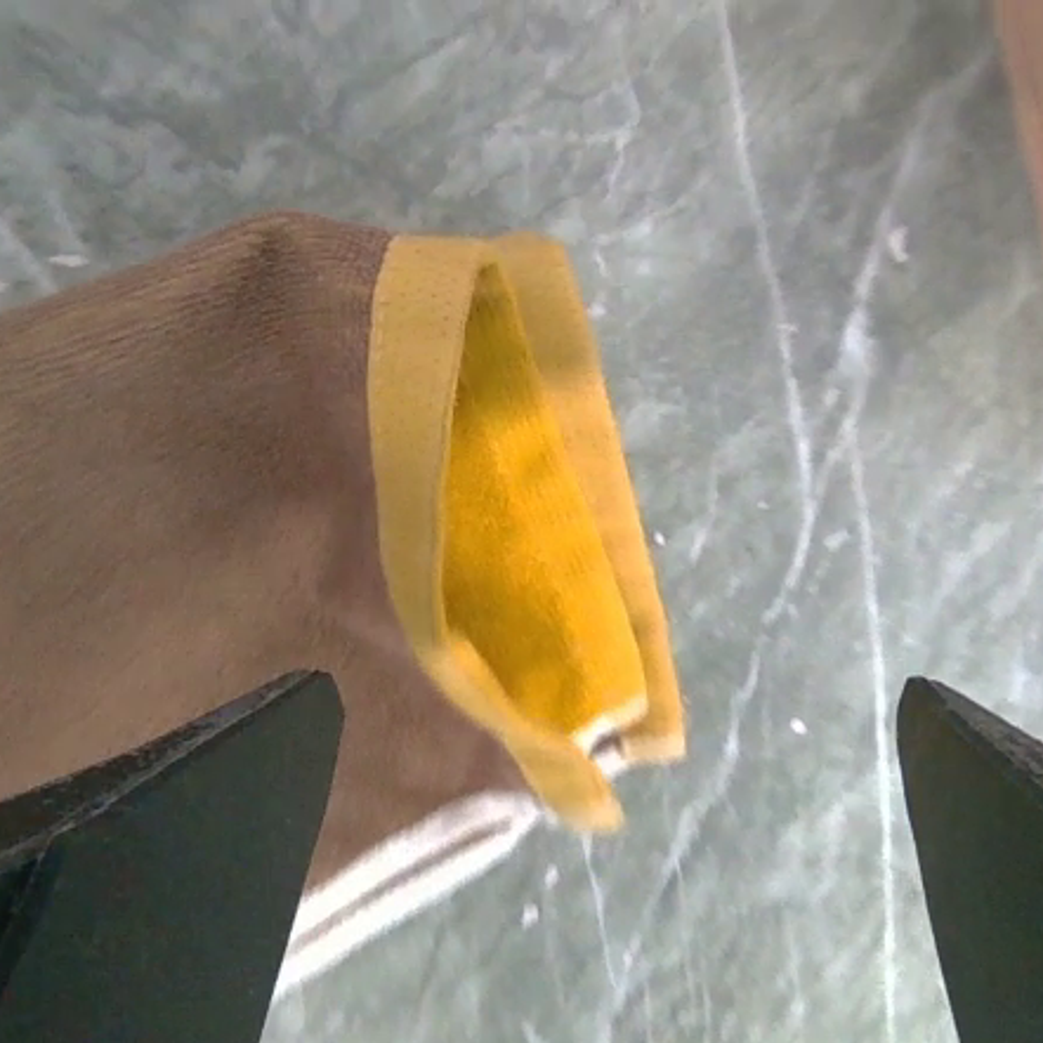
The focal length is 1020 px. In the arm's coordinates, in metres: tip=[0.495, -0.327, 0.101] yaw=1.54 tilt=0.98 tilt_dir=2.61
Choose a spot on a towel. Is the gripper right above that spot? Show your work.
Towel: at (204, 477)
Where the gripper would land: (506, 660)
Offset right in the image ~ -0.042 m
Offset up in the image ~ 0.031 m
Image right, in the arm's axes = (cos(yaw), sin(yaw)) = (cos(1.54), sin(1.54)) = (0.031, 1.000)
Image up, in the arm's axes = (-sin(yaw), cos(yaw)) = (-1.000, 0.031)
Move = offset right * image right + offset up * image up = -0.042 * (0.031, 1.000) + 0.031 * (-1.000, 0.031) = (-0.032, -0.041) m
Target = tip + move = (0.495, -0.327) + (-0.032, -0.041) = (0.463, -0.368) m
Length of the move = sqrt((-0.032)**2 + (-0.041)**2) = 0.052 m
Lined up (within 0.02 m)? 0.052 >= 0.02, so no
